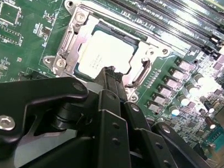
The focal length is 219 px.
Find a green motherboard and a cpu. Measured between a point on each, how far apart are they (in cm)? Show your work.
Green motherboard: pixel (16, 36), depth: about 19.9 cm
Cpu: pixel (103, 55), depth: about 19.5 cm
Offset across the image: about 8.2 cm
Depth offset = 19.9 - 19.5 = 0.4 cm
Distance = sqrt(offset across the image^2 + depth offset^2) = sqrt(8.2^2 + 0.4^2) = 8.2 cm
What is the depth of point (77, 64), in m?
0.205
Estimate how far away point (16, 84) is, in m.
0.092
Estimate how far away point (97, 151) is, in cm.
7.5
